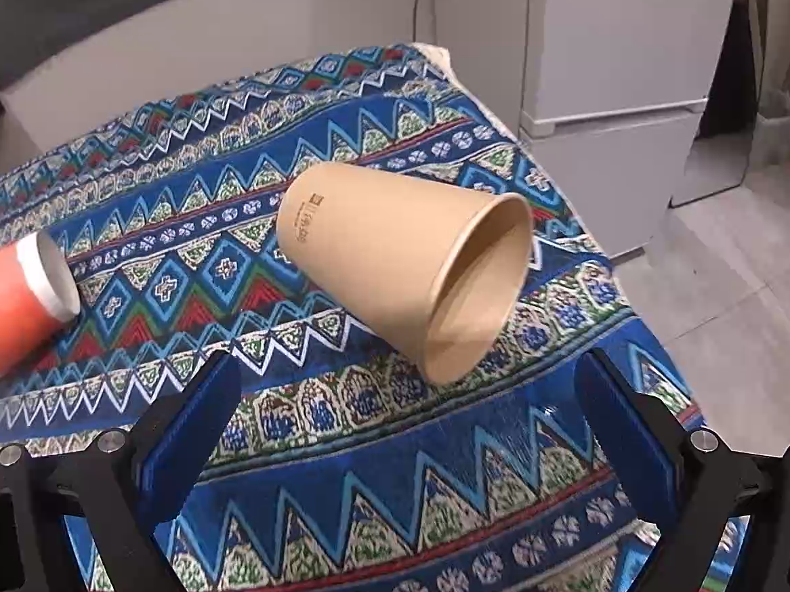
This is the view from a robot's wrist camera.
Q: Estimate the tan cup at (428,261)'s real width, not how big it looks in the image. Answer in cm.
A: 5.6 centimeters
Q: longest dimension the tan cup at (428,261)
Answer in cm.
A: 9.3 centimeters or so.
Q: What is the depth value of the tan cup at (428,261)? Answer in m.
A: Around 0.119 meters.
